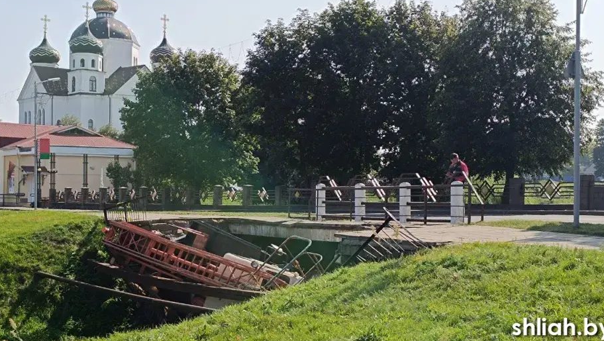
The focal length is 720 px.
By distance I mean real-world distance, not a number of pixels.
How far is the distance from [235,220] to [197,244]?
1920mm

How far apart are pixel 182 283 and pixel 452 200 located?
6.77 metres

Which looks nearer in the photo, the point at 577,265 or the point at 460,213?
the point at 577,265

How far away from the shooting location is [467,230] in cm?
1524

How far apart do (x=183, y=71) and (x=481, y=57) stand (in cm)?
2130

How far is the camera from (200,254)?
51.9ft

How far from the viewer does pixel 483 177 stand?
35193mm

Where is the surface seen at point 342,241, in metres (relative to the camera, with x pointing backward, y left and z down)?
(-14.05, -0.78, 1.38)

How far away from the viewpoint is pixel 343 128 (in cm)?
3895

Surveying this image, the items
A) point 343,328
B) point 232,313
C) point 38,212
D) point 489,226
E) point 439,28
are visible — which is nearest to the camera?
point 343,328

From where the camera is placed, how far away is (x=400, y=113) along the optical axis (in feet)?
126

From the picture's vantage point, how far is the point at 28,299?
15245mm

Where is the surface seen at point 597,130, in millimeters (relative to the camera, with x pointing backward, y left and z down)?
(-36882, -15081, -2062)

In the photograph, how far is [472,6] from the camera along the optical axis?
114 feet

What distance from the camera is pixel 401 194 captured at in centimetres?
1825

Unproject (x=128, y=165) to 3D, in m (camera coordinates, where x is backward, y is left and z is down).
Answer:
(-51.05, 12.33, -0.38)

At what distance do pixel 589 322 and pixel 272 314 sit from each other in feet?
12.9

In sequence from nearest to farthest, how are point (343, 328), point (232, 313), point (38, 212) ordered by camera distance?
point (343, 328), point (232, 313), point (38, 212)

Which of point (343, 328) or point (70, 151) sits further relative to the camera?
point (70, 151)

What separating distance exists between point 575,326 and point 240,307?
4.79m

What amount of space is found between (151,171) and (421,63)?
1941 centimetres

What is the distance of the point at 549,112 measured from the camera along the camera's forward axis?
32.9 metres

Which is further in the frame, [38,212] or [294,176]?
[294,176]
